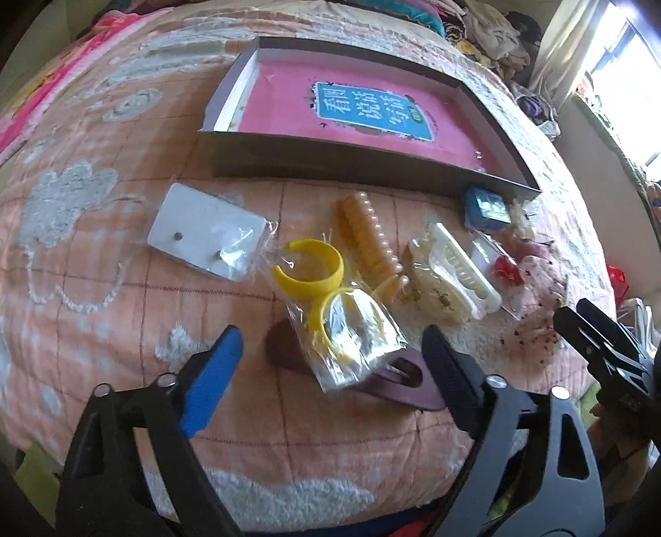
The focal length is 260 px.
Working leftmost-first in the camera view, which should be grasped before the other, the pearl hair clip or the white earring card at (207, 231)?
The white earring card
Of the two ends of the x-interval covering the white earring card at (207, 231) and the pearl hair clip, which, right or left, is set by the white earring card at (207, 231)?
Left
